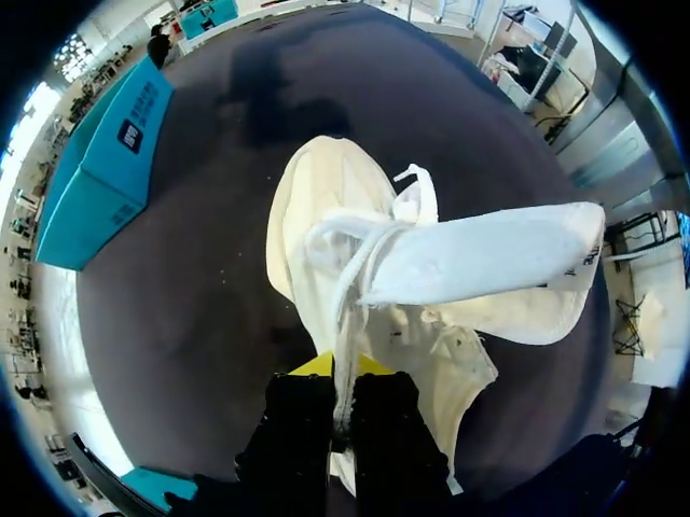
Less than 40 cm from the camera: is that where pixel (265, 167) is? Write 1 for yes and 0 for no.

1

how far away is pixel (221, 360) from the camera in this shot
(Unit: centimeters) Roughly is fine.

The estimated depth of pixel (221, 360) from the camera is 20 cm.

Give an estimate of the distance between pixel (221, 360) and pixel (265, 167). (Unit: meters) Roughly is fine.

The distance of pixel (221, 360) from pixel (265, 167) is about 0.22 m.

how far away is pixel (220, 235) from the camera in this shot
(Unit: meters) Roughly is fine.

From the lens, pixel (220, 235) is about 0.22 m away.

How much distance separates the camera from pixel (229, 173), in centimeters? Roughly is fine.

Seen from the camera, pixel (229, 173) lies at a depth of 24 cm.

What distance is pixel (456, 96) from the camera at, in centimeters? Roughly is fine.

Measured from the camera, pixel (456, 96) is 25 cm away.

